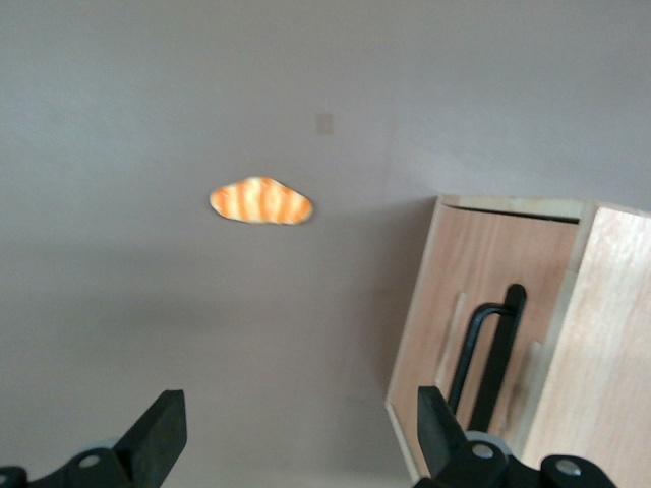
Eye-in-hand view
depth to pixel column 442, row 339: 467 mm
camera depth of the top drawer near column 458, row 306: 443 mm
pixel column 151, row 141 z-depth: 543 mm
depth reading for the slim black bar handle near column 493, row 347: 350 mm
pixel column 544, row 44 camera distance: 556 mm
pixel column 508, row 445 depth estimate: 301 mm
